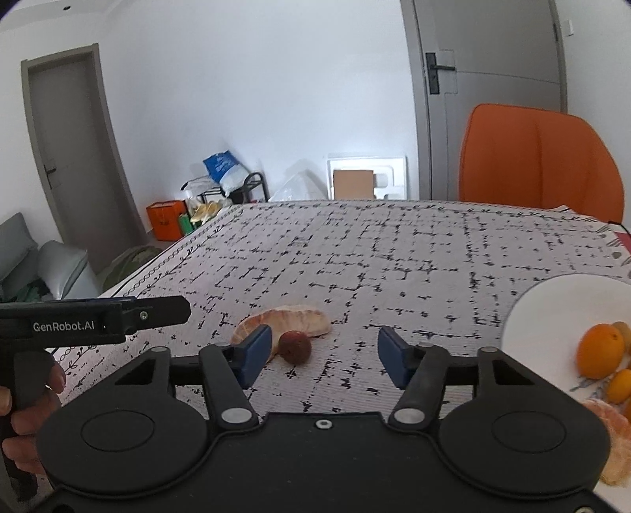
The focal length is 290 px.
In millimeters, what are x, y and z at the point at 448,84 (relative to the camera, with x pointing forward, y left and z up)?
(1228, -644, 912)

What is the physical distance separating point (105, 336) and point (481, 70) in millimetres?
1697

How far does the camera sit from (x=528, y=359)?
6.01 inches

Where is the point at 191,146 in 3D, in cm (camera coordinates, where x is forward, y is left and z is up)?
(195.6, 100.8, 86.7)

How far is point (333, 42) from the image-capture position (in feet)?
4.271

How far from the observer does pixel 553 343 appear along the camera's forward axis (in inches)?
6.40

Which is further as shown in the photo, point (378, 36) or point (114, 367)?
point (378, 36)

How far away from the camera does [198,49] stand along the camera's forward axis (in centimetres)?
150.4

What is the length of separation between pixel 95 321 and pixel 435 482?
16.0 cm

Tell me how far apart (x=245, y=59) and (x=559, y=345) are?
78.68 inches

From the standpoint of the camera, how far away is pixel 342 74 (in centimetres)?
140.0

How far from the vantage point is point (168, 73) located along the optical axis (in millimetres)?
1652

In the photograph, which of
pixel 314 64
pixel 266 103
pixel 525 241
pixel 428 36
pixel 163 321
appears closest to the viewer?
pixel 163 321

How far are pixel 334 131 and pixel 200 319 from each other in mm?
1571

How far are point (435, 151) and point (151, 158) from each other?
7.307ft

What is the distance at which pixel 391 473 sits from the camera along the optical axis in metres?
0.040

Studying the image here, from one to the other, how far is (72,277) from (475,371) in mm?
1691

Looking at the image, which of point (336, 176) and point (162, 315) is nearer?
point (162, 315)

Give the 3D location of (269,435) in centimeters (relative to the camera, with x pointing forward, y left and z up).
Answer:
(5.1, 1.1, -3.5)

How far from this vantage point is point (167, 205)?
216.5 centimetres

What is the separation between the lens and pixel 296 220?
448 millimetres

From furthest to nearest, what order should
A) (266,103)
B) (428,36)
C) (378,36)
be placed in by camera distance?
(266,103)
(378,36)
(428,36)

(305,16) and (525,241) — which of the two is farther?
(305,16)
